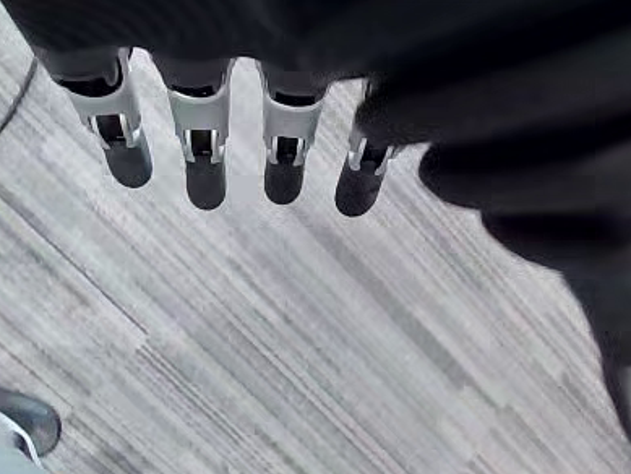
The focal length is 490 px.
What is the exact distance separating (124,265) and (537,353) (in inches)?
25.11

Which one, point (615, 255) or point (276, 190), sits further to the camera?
point (276, 190)

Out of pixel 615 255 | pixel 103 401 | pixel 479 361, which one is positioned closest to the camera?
pixel 615 255

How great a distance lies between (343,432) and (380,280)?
0.214 m

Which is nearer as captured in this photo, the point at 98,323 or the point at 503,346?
the point at 98,323

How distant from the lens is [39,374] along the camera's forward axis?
1.665 feet

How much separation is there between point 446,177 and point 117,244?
0.547m

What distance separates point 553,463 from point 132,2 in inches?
34.44

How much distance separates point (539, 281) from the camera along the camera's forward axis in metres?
0.827

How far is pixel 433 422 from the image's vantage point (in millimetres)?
687

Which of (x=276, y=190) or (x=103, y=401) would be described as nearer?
(x=276, y=190)

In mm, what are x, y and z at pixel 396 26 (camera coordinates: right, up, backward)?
(9, 24, -60)

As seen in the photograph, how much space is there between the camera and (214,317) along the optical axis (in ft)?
1.955

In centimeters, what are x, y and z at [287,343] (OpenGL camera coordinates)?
(-3.7, -13.7, -62.7)

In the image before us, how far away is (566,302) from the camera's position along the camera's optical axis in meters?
0.843

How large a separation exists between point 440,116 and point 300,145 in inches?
3.84

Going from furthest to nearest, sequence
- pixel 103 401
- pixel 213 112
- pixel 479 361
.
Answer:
1. pixel 479 361
2. pixel 103 401
3. pixel 213 112

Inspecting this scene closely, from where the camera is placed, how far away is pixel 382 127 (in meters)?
0.079

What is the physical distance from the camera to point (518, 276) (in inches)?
31.91

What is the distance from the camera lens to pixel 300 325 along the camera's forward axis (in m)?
0.639

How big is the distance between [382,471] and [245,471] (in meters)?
0.187

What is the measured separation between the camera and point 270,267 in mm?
639

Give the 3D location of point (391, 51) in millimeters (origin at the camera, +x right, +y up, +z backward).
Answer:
(9, 23, -64)
